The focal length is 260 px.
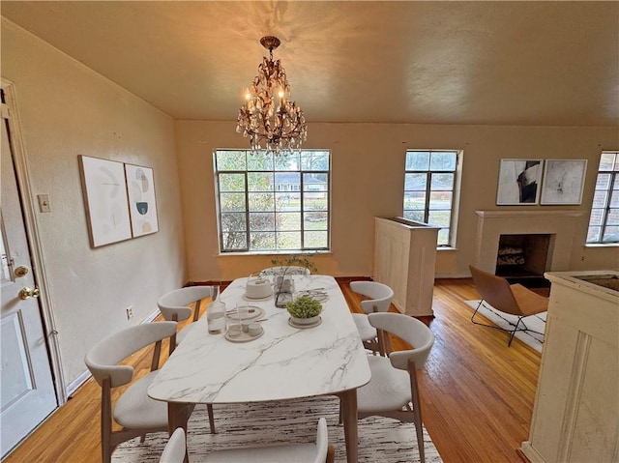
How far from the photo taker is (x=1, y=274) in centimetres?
152

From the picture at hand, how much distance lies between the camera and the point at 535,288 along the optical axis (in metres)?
4.26

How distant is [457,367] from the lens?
2.29 metres

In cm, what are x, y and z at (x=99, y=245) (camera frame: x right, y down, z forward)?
(-180, 12, 225)

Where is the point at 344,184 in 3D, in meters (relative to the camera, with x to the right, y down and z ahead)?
(0.56, -0.76, 4.21)

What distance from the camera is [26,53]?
5.48 feet

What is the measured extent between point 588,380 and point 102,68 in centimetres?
376

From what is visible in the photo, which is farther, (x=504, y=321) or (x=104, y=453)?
(x=504, y=321)

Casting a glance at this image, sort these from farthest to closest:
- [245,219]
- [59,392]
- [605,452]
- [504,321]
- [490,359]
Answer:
[245,219] → [504,321] → [490,359] → [59,392] → [605,452]

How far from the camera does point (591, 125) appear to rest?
4223mm

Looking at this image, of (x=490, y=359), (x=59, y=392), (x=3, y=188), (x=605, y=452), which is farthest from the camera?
(x=490, y=359)

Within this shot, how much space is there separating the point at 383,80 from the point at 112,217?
9.23 ft

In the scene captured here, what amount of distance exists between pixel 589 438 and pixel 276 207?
12.5ft

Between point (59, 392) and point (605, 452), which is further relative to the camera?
point (59, 392)

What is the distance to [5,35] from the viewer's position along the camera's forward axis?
154 cm

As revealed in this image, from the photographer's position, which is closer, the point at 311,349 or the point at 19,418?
the point at 311,349

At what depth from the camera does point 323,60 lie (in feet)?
6.72

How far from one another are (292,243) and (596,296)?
3.58 meters

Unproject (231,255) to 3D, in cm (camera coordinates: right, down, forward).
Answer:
(-125, 39, 422)

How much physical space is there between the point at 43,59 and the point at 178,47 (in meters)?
0.90

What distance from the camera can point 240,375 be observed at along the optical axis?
104 cm

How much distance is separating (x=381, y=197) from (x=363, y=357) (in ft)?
11.3

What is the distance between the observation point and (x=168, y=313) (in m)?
1.75
